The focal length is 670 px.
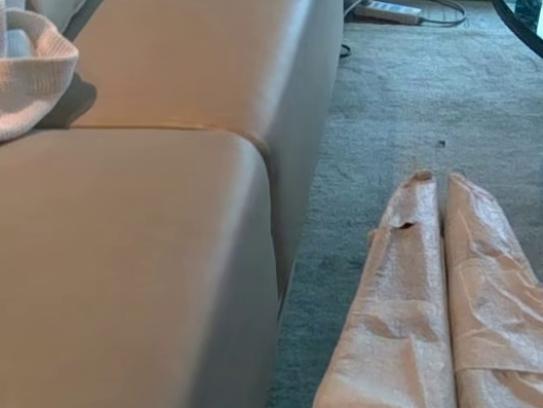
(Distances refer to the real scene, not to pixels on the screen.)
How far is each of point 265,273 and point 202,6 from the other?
35.4 cm

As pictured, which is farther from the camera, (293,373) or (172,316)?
(293,373)

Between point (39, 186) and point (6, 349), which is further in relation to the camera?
point (39, 186)

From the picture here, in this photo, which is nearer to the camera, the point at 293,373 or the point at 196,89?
the point at 196,89

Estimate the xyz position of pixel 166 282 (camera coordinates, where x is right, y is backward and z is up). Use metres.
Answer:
(-0.066, -0.450, -0.052)

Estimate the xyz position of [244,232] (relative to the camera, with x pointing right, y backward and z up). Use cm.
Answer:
(-1.9, -53.3, -2.3)

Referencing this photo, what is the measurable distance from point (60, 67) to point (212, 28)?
0.642 ft

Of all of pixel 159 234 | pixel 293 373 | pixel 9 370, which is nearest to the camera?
pixel 9 370

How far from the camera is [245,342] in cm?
53.5

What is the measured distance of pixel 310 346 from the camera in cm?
92.3

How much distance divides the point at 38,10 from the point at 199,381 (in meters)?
0.439

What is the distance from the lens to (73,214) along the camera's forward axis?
50.7 centimetres

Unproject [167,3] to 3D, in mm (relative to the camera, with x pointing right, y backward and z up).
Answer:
(-116, -809, 232)

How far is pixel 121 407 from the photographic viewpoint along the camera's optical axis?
0.370 metres

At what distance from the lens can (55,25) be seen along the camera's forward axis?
708 millimetres

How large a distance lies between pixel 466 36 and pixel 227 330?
1.405 m

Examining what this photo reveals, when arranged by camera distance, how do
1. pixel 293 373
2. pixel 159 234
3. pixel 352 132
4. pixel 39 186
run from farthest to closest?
pixel 352 132, pixel 293 373, pixel 39 186, pixel 159 234

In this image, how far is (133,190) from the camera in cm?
53.3

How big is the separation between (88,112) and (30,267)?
0.717ft

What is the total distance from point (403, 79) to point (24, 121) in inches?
41.89

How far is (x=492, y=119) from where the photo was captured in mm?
1347

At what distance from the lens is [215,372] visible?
442 mm

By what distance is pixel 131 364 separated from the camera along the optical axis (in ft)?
1.292
